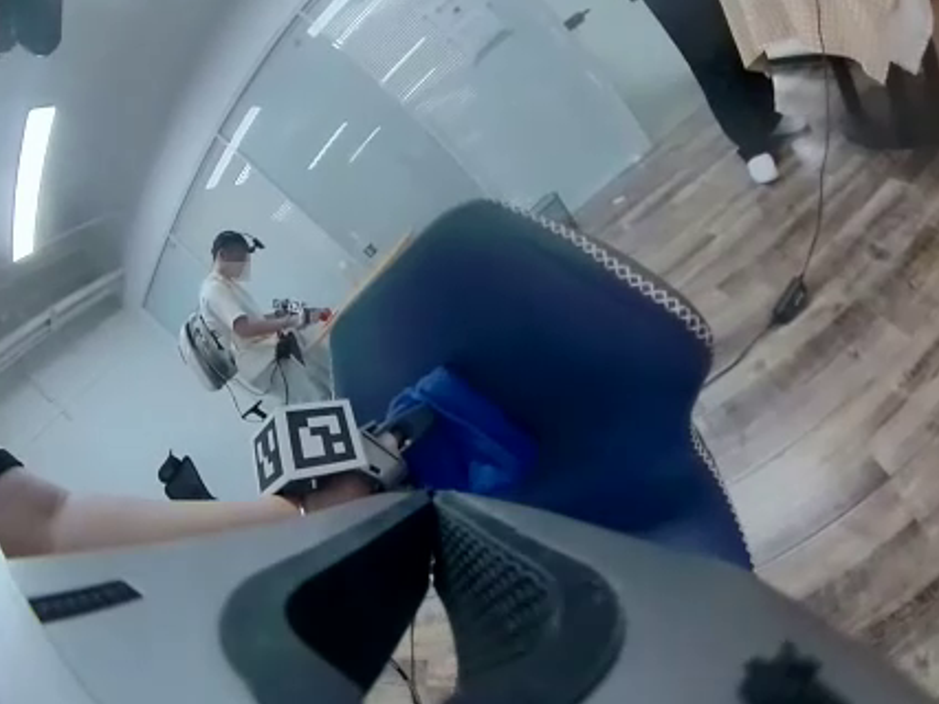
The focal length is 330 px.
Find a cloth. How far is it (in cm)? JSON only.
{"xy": [473, 449], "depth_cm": 34.8}
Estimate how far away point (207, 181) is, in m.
2.28
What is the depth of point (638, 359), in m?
0.25
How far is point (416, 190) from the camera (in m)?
2.27
